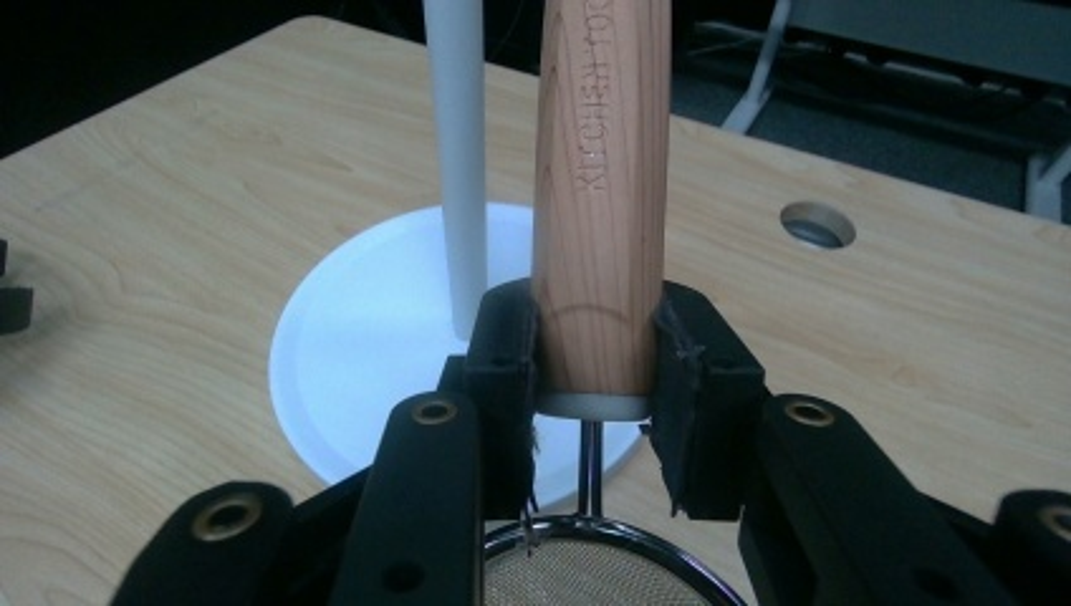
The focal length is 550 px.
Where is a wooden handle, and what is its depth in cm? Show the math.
Position in the image: (604, 79)
Opposite edges: (535, 194), (662, 198)
Size in the image = √((662 − 535)² + (198 − 194)²) = 127 px
Physical size ≈ 2.2 cm
Depth = focal length × physical size ÷ size in the image = 550 × 2.2 ÷ 127 = 9.5 cm
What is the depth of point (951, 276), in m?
0.343
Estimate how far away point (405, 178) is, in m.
0.402
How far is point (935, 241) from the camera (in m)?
0.365
